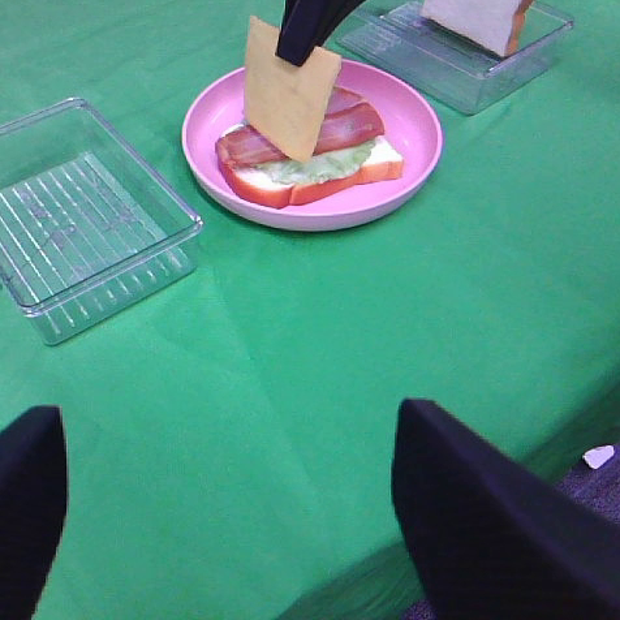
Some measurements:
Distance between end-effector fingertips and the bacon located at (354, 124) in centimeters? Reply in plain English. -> About 44.4 centimeters from the bacon located at (354, 124).
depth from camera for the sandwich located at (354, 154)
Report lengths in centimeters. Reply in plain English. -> Roughly 51.1 centimeters from the viewpoint.
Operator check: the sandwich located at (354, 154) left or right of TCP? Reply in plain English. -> That's right.
